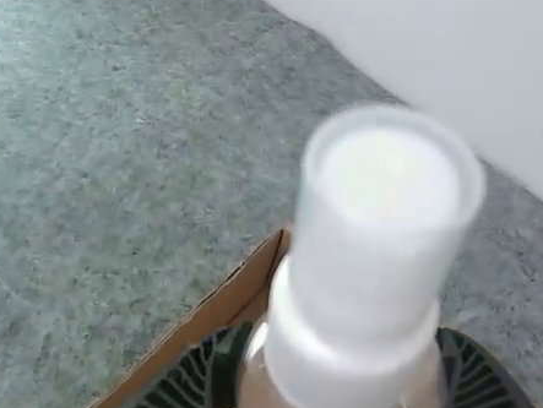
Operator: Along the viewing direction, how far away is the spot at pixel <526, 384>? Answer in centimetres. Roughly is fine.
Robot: 35 centimetres
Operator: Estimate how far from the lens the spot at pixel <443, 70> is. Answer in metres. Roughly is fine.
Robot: 0.47 metres
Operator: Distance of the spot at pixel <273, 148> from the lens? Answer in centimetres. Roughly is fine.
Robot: 44 centimetres
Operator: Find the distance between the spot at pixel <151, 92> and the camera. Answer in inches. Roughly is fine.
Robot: 17 inches
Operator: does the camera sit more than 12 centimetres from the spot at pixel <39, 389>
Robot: yep
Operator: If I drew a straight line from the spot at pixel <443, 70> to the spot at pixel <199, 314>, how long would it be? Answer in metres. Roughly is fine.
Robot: 0.32 metres
